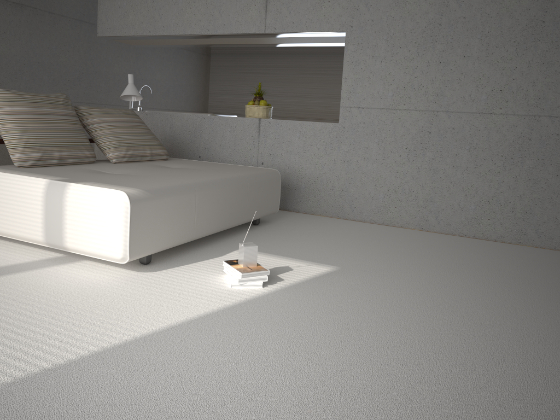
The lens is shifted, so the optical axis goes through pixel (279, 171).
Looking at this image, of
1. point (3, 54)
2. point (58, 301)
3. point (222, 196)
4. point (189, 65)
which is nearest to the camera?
point (58, 301)

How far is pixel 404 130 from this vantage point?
4833 millimetres

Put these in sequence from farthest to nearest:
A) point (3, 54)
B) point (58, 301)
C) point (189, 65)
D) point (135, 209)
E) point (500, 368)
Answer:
1. point (189, 65)
2. point (3, 54)
3. point (135, 209)
4. point (58, 301)
5. point (500, 368)

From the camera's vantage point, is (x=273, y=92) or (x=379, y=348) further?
(x=273, y=92)

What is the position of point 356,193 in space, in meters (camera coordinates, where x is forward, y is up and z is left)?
(5.08, -0.24, -0.81)

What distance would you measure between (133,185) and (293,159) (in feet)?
8.28

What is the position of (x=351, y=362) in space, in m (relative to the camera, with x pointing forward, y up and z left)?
(2.02, -0.80, -0.30)

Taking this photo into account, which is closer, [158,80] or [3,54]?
[3,54]

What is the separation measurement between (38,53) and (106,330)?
567 centimetres

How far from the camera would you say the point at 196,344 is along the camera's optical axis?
2102 mm

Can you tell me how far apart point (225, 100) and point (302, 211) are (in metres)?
5.60

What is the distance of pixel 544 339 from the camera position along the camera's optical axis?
94.0 inches

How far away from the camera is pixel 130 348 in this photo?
203 cm

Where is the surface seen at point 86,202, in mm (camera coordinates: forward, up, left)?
(2945, -191, 1178)

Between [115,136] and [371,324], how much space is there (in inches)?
119

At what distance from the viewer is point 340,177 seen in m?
5.14

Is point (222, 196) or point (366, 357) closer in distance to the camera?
point (366, 357)

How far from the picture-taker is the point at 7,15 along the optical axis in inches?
245

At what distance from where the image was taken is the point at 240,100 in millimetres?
10249

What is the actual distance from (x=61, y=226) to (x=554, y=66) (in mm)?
4179

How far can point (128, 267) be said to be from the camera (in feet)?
10.1

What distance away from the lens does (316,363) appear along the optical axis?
6.55ft

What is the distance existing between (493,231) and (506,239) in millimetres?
133
